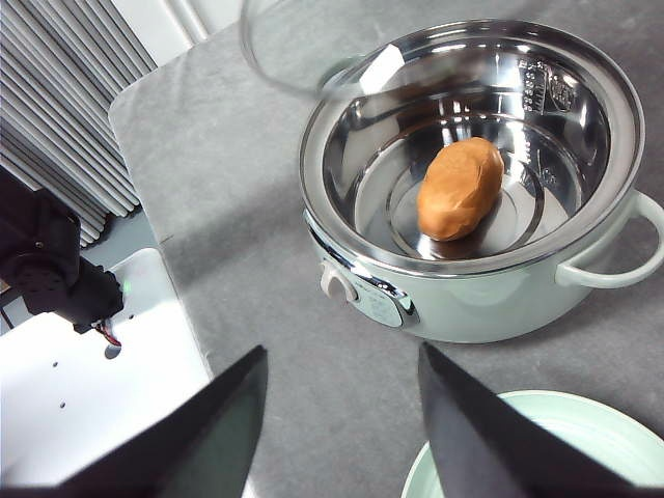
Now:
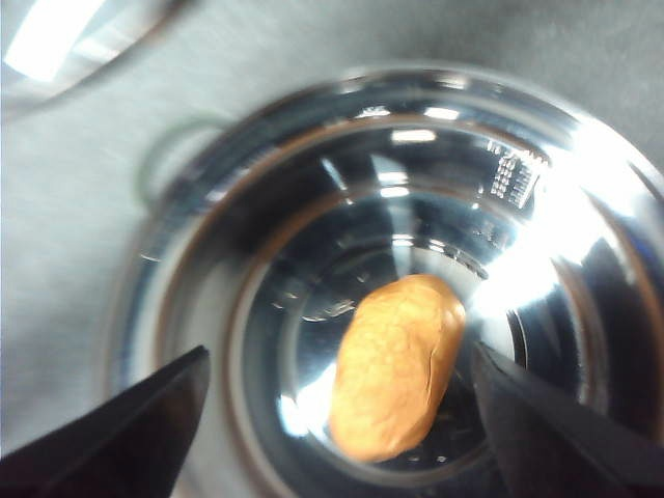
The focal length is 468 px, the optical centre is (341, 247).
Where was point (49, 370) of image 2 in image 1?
[228, 242]
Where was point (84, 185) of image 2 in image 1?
[260, 144]
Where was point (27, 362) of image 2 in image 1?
[214, 238]
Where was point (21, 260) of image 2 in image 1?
[215, 184]
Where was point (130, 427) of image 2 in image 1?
on the gripper
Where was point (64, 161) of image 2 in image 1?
[249, 132]
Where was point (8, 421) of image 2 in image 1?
[197, 271]
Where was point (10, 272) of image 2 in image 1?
[208, 191]
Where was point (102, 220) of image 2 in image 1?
[270, 162]
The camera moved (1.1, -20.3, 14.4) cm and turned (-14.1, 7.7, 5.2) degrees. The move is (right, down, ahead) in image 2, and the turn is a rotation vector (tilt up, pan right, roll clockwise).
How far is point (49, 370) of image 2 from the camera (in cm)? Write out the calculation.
Match in image 1: (228, 242)
Lens distortion: small
With the camera's turn undone = (228, 242) rotated by (14.1, -7.7, -5.2) degrees = (148, 136)
Disparity in y = 136 - 370 = -234 px
Pixels from centre = 136 - 247 = -111 px
Depth = (focal length * move down - pixels from centre * move ahead) / disparity = (468 * (-20.3) - (-111) * 14.4) / (-234) = (-9500.4 - (-1598.4)) / (-234) = -7902 / (-234) = 33.8 cm
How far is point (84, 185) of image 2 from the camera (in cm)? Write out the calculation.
Match in image 1: (260, 144)
Lens distortion: small
With the camera's turn undone = (260, 144) rotated by (14.1, -7.7, -5.2) degrees = (166, 19)
Disparity in y = 19 - 185 = -166 px
Pixels from centre = 19 - 247 = -228 px
Depth = (focal length * move down - pixels from centre * move ahead) / disparity = (468 * (-20.3) - (-228) * 14.4) / (-166) = (-9500.4 - (-3283.2)) / (-166) = -6217.2 / (-166) = 37.5 cm
